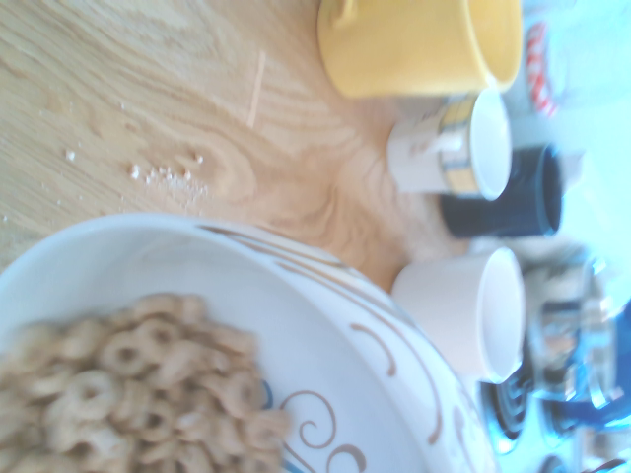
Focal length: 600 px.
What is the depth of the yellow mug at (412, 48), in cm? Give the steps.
Physical size: about 13.9 cm
Endpoints: (320, 48), (522, 48)
Size in pixels = 522 - 320 = 202 px
Depth = focal length * physical size / size in pixels = 600 * 13.9 / 202 = 41.3 cm
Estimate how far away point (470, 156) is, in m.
0.435
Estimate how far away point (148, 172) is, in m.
0.290
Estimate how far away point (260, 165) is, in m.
0.359
